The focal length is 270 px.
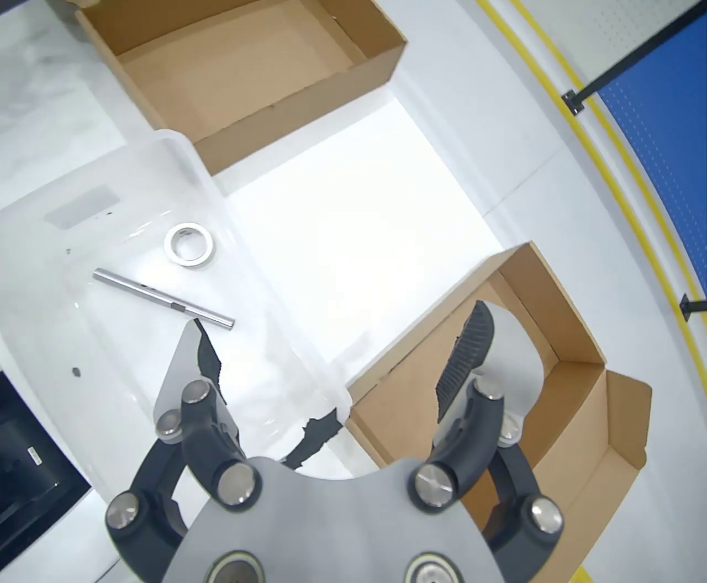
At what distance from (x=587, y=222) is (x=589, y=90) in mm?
631

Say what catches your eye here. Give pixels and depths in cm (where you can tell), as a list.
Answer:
- rod [164, 298]: 28.4 cm
- ring [189, 244]

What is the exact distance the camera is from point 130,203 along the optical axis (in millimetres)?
256

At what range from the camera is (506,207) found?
3.853 feet

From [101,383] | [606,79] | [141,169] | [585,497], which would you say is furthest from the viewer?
[606,79]

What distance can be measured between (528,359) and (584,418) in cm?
42.4

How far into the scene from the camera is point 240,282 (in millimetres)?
312

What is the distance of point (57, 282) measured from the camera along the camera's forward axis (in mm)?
254

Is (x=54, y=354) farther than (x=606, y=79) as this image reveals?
No

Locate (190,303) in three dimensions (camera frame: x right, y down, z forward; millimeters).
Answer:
(-172, 19, 293)

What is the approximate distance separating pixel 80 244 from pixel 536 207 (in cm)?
154.7

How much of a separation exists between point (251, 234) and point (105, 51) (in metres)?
0.239

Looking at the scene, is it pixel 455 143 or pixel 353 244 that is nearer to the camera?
pixel 353 244

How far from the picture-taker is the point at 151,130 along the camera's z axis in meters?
0.307

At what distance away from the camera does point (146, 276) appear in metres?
0.287

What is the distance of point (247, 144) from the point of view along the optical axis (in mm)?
313

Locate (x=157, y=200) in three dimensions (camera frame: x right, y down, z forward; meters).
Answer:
(-0.200, -0.092, 0.275)

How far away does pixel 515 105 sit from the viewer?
125.9cm
